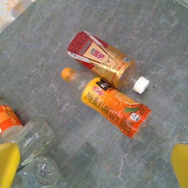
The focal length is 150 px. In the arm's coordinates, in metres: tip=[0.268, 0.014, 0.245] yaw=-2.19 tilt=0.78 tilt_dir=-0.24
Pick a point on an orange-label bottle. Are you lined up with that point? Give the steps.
Orange-label bottle: at (116, 107)
Where the gripper would land if lowered straight down: (135, 138)
Error right in the picture ≈ -0.023 m
Error up in the picture ≈ 0.053 m
Picture right, in the arm's axes = (cos(yaw), sin(yaw)) = (cos(-2.19), sin(-2.19)) = (-0.580, -0.814)
Picture up, in the arm's axes = (-sin(yaw), cos(yaw)) = (0.814, -0.580)
Move = error right × picture right + error up × picture up = -0.023 × (-0.580, -0.814) + 0.053 × (0.814, -0.580) = (0.056, -0.012) m
New position = tip + move = (0.268, 0.014) + (0.056, -0.012) = (0.324, 0.002) m
Length of the move = √(0.056² + (-0.012)²) = 0.057 m
Lined up (within 0.02 m)? 0.057 ≥ 0.02, so no
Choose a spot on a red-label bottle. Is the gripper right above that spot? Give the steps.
Red-label bottle: at (101, 58)
Where the gripper would land if lowered straight down: (135, 138)
Error right in the picture ≈ -0.047 m
Error up in the picture ≈ 0.149 m
Picture right, in the arm's axes = (cos(yaw), sin(yaw)) = (cos(-2.19), sin(-2.19)) = (-0.580, -0.814)
Picture up, in the arm's axes = (-sin(yaw), cos(yaw)) = (0.814, -0.580)
Move = error right × picture right + error up × picture up = -0.047 × (-0.580, -0.814) + 0.149 × (0.814, -0.580) = (0.149, -0.048) m
New position = tip + move = (0.268, 0.014) + (0.149, -0.048) = (0.417, -0.034) m
Length of the move = √(0.149² + (-0.048)²) = 0.157 m
Lined up (within 0.02 m)? 0.157 ≥ 0.02, so no
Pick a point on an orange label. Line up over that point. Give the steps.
Orange label: at (3, 121)
Where the gripper would land if lowered straight down: (135, 138)
Error right in the picture ≈ -0.284 m
Error up in the picture ≈ 0.036 m
Picture right, in the arm's axes = (cos(yaw), sin(yaw)) = (cos(-2.19), sin(-2.19)) = (-0.580, -0.814)
Picture up, in the arm's axes = (-sin(yaw), cos(yaw)) = (0.814, -0.580)
Move = error right × picture right + error up × picture up = -0.284 × (-0.580, -0.814) + 0.036 × (0.814, -0.580) = (0.194, 0.210) m
New position = tip + move = (0.268, 0.014) + (0.194, 0.210) = (0.462, 0.224) m
Length of the move = √(0.194² + 0.210²) = 0.286 m
Lined up to begin with (within 0.02 m)? 0.286 ≥ 0.02, so no
